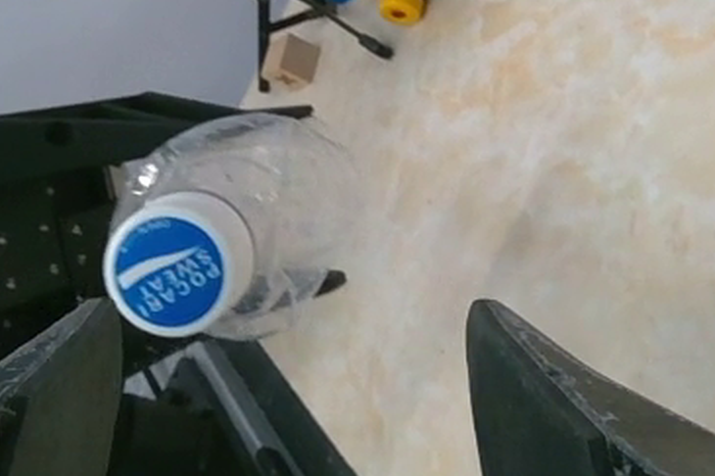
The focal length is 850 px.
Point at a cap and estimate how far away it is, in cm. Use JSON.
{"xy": [181, 247], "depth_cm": 18.4}
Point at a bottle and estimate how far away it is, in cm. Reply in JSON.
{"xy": [234, 220], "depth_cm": 19.6}
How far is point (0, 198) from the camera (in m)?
0.270
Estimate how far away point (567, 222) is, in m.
0.362
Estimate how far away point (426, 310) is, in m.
0.425
